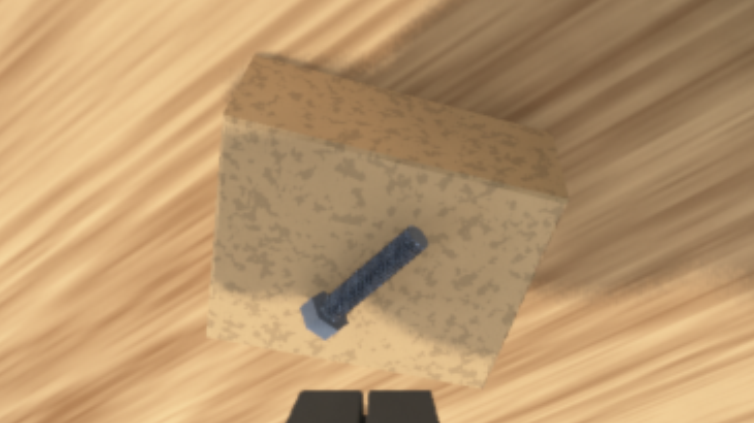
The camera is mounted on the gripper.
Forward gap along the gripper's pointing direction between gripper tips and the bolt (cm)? About 4.6 cm along the axis.
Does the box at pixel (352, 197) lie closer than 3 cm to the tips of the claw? no
